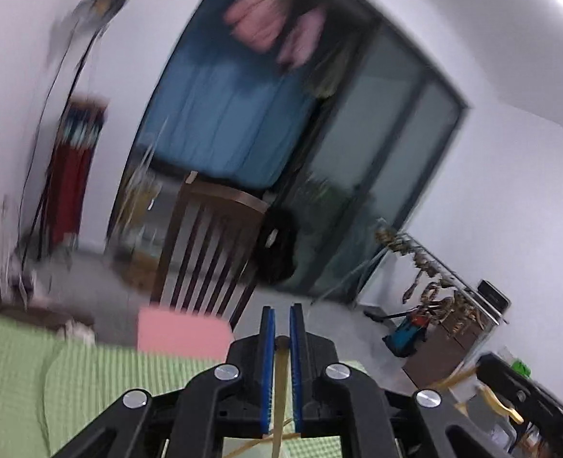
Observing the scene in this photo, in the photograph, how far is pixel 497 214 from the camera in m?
2.117

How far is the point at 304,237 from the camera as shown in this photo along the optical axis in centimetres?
241.3

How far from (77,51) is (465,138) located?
117.28 inches

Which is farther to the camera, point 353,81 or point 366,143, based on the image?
point 366,143

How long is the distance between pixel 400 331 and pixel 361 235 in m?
0.981

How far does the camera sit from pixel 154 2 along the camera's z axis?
106.0 centimetres

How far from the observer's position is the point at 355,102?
1.926 meters

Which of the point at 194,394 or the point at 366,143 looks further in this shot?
the point at 366,143

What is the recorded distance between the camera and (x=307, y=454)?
18.12 inches

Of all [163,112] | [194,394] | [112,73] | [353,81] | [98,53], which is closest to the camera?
[194,394]

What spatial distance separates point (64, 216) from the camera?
1.214m

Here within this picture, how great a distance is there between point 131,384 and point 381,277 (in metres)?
2.717

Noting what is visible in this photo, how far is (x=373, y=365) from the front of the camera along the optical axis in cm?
212.1

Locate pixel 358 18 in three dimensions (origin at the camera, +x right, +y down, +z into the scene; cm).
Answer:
(58.6, -161.1, 178.9)

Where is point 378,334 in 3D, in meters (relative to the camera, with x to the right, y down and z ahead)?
(0.937, 1.007, 2.624)

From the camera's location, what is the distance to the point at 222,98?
2.631 metres

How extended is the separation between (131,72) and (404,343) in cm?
288.1

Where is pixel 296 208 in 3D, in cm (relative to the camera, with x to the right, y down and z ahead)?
(11.3, -15.9, 224.7)

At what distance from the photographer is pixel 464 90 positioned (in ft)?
6.653

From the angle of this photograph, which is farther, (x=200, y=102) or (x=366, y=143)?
(x=200, y=102)

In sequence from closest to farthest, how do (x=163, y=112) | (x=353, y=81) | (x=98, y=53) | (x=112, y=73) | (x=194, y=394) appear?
(x=194, y=394), (x=98, y=53), (x=112, y=73), (x=353, y=81), (x=163, y=112)

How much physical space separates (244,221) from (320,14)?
192.4 cm

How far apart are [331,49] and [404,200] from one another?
1.548 meters
